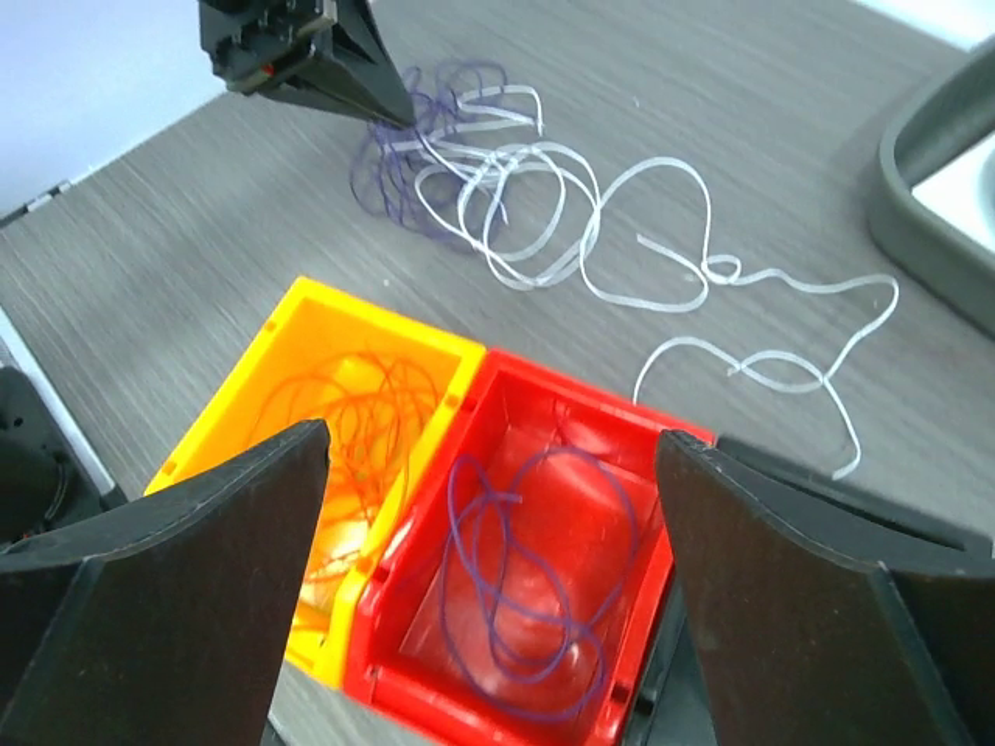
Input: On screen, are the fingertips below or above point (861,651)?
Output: Above.
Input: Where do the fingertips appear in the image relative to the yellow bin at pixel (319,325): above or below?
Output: Below.
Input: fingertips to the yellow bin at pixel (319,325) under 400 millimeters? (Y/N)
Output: Y.
